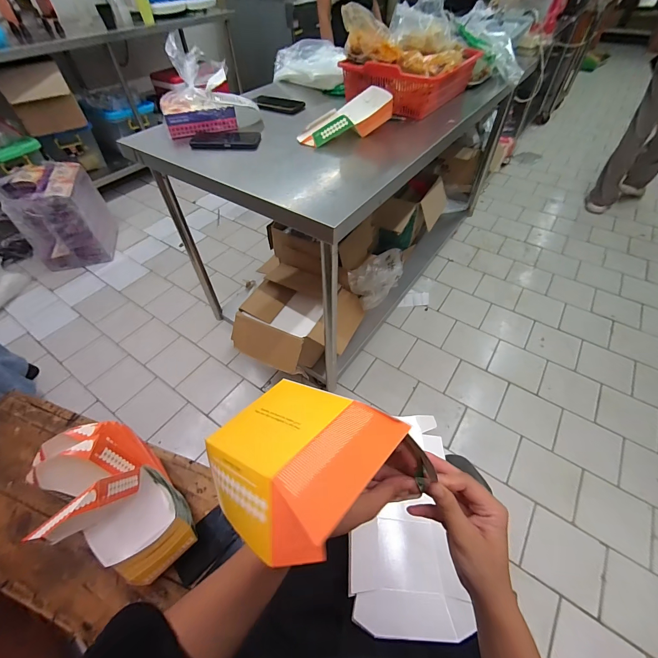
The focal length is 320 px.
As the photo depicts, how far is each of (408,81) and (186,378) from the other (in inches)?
52.80

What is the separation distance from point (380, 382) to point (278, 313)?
52.8 centimetres

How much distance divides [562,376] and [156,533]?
1.533 meters

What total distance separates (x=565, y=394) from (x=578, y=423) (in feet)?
0.470

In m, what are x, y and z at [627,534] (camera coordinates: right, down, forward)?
(0.926, 0.637, 0.992)

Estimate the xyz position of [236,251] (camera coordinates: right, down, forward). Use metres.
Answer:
(-0.580, -0.483, 1.997)

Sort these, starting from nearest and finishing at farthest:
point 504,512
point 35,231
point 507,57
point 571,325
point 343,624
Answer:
point 504,512, point 343,624, point 507,57, point 571,325, point 35,231

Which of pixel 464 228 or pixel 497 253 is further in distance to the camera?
pixel 464 228

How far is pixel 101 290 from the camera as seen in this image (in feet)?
5.818

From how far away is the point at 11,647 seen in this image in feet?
2.590

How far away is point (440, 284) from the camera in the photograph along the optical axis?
1.740 meters

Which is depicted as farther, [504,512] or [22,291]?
[22,291]

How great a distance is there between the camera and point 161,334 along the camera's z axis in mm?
1558

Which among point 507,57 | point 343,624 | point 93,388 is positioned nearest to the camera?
point 343,624

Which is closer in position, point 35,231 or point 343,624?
point 343,624

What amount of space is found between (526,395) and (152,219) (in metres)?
2.439

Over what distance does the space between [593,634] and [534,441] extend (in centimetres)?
52.1

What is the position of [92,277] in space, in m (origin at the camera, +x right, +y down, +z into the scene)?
(-1.355, -0.298, 1.837)

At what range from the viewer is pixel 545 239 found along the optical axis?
203.7 cm

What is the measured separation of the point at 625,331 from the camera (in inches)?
59.32

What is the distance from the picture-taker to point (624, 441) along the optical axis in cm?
117.1

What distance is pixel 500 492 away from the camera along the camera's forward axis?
107.2 centimetres

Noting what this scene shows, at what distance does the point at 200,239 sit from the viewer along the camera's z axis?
205.5 cm
